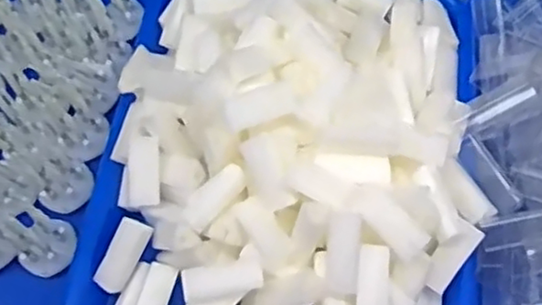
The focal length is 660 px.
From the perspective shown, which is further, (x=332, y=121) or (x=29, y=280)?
(x=29, y=280)

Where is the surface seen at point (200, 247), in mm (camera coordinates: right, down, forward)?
(-41, 57, 398)

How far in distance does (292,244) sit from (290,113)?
0.08m

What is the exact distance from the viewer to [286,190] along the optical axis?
0.38 meters

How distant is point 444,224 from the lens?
14.78 inches

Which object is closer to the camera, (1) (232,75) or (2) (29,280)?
(1) (232,75)

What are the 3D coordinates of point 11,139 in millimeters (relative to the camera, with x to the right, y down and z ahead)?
(-185, -9, 487)

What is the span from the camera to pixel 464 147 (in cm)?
43.3

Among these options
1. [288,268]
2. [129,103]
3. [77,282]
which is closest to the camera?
[288,268]

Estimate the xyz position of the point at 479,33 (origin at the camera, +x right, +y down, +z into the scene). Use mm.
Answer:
(153, -87, 481)

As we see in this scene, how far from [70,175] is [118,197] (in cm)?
4.5

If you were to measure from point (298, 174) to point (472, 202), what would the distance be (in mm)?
110

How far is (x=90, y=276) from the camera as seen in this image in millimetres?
422

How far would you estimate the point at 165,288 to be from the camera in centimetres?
42.3

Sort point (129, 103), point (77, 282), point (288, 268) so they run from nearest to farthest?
point (288, 268)
point (77, 282)
point (129, 103)

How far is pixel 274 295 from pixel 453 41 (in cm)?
23.1

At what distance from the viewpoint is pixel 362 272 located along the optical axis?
14.33 inches

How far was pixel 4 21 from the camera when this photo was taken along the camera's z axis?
0.55 meters

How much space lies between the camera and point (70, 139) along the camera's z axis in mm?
482

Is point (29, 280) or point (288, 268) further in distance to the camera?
point (29, 280)

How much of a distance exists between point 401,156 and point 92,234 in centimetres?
20.5

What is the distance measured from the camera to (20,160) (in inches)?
18.71

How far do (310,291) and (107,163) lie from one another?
6.98 inches
